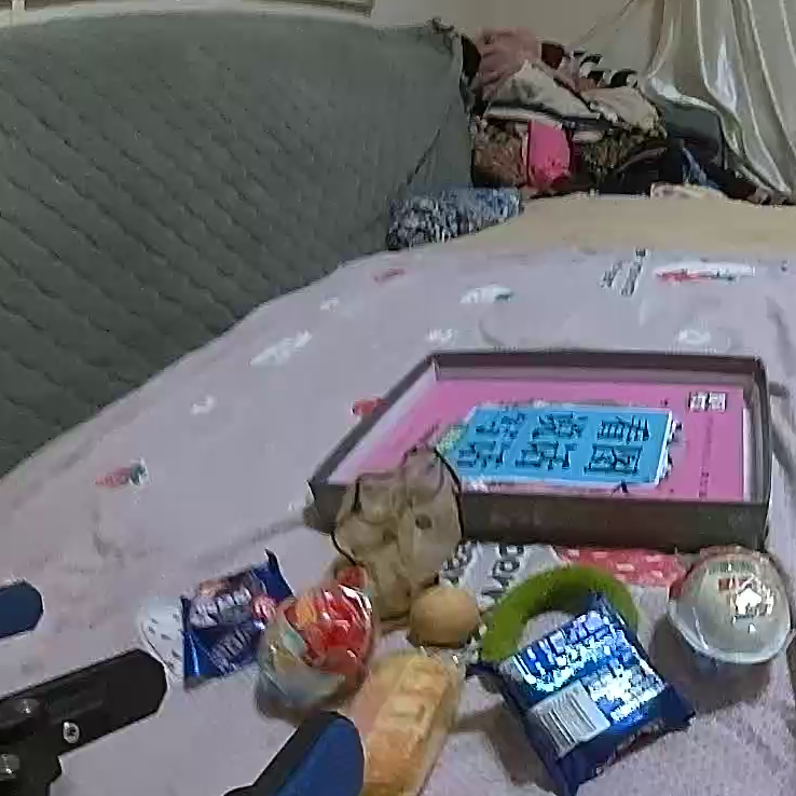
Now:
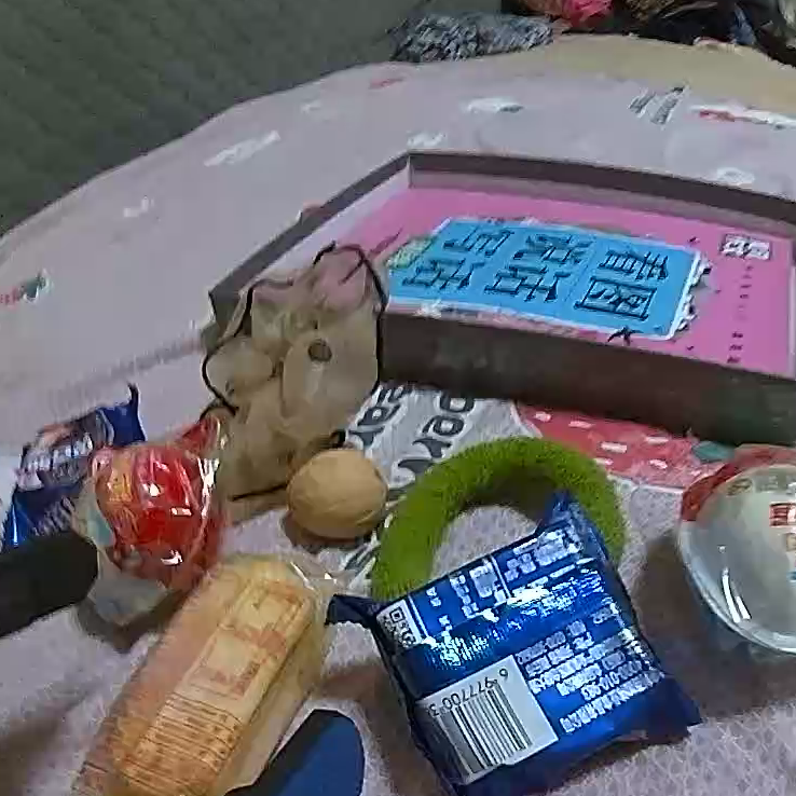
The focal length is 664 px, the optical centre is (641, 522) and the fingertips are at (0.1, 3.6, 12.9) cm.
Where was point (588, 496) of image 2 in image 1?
[611, 594]
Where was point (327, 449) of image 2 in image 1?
[432, 586]
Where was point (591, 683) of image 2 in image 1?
[626, 692]
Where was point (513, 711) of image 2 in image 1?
[584, 711]
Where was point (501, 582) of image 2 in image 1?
[567, 642]
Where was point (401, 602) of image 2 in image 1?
[512, 658]
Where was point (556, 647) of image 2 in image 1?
[603, 674]
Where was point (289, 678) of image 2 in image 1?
[442, 716]
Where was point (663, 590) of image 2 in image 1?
[666, 646]
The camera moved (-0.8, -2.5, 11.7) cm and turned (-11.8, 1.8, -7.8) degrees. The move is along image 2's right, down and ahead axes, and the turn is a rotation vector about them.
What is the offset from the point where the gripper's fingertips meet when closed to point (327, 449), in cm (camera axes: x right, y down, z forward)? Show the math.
Same point in image 1: (432, 586)
Lens distortion: too large to triangulate
Depth ≈ 21.8 cm
Right of the camera ≈ -11.3 cm
Down from the camera ≈ -2.6 cm
Offset = (right, down, depth) - fingertips = (-11.3, -2.6, 21.8) - (0.1, 3.6, 12.9) = (-11.4, -6.2, 8.9) cm
Would the fingertips close on that exact spot? no
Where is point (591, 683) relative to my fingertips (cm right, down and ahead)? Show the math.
Same point in image 1: (626, 692)
Lens distortion: small
With the camera's turn undone = (626, 692) rotated by (11.8, -1.8, 7.8) degrees = (593, 547)
Disparity in y = 547 - 683 = -136 px
Pixels from centre = 547 - 522 = 25 px
Depth = (focal length · move down - pixels from centre · move ahead) / disparity = (664 · (-2.5) - 25 · 11.7) / (-136) = (-1660 - 292.5) / (-136) = -1952.5 / (-136) = 14.4 cm
Right of the camera = (x - centre x) · depth / focal length = (591 - 641) · 14.4 / 664 = -1.1 cm
Down from the camera = (y - centre y) · depth / focal length = (683 - 522) · 14.4 / 664 = 3.5 cm
Offset = (right, down, depth) - fingertips = (-1.1, 3.5, 14.4) - (0.1, 3.6, 12.9) = (-1.2, -0.1, 1.5) cm
Would the fingertips close on that exact spot? maybe
